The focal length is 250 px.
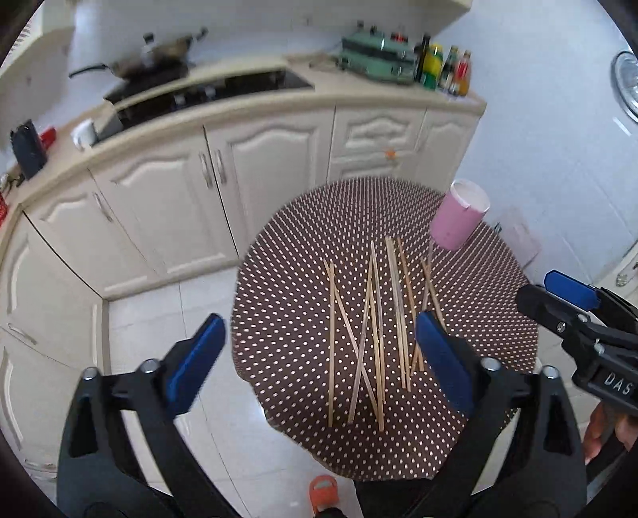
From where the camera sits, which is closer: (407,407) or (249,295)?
(407,407)

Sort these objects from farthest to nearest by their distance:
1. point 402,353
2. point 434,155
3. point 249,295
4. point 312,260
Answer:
point 434,155
point 312,260
point 249,295
point 402,353

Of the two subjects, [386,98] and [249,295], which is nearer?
[249,295]

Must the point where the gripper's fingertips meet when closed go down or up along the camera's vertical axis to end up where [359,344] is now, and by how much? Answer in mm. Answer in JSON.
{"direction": "down", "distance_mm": 93}

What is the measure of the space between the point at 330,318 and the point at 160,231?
0.772 meters

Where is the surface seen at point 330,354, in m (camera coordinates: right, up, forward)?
(0.012, -0.137, 0.290)

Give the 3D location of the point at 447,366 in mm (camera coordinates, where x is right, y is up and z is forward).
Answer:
(49, -46, 78)

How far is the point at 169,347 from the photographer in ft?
2.841

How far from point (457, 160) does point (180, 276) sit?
1.516 m

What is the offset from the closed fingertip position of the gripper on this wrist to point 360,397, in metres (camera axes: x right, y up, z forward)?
(0.049, -0.150, 0.129)

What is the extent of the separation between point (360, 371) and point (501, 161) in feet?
3.801

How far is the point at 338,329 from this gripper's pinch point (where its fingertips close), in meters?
0.201

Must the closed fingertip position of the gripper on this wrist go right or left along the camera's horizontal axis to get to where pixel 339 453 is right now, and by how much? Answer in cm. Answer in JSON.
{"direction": "right", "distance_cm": 2.2}

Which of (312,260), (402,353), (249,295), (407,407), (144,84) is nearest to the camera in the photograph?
(407,407)

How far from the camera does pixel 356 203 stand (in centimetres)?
46.7

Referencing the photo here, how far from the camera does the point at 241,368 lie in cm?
27.1

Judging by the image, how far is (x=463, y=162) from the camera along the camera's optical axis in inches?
44.11

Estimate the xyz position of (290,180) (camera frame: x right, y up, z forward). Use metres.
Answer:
(-0.108, 0.234, 0.846)

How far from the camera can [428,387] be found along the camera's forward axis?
266mm

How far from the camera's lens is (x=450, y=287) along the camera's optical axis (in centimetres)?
36.7

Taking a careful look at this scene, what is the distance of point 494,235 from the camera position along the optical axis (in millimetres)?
450

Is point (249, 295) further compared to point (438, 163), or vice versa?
point (438, 163)

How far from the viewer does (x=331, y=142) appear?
2.570 ft

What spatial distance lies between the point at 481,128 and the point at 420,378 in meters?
1.202

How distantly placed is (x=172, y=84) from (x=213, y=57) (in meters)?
0.449

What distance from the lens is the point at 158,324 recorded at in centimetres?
92.0

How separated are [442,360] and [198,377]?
97mm
